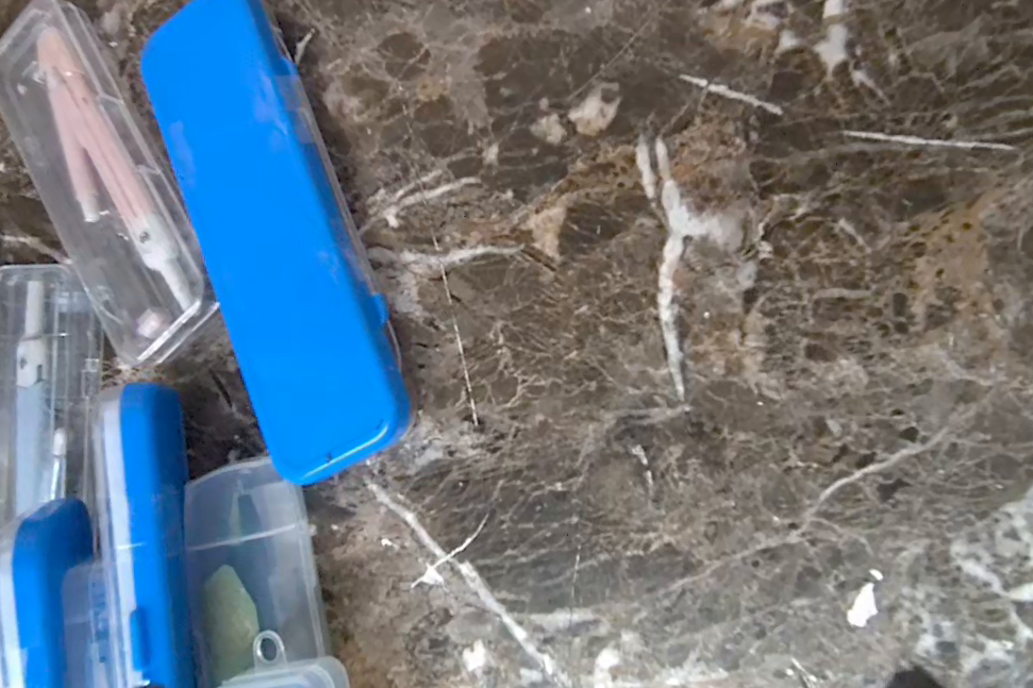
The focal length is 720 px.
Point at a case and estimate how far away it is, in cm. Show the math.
Location: (107, 193)
Edge pixels: (19, 16), (181, 345)
Apparent size = sqrt((181 - 19)**2 + (345 - 16)**2) = 367 px
Actual size ~ 13.9 cm
Depth = focal length * actual size / apparent size = 720 * 13.9 / 367 = 27.3 cm
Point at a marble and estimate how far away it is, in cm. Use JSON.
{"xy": [895, 46], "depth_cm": 18.7}
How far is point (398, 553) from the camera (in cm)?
23.0
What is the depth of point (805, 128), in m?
0.194
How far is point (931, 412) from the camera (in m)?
0.182
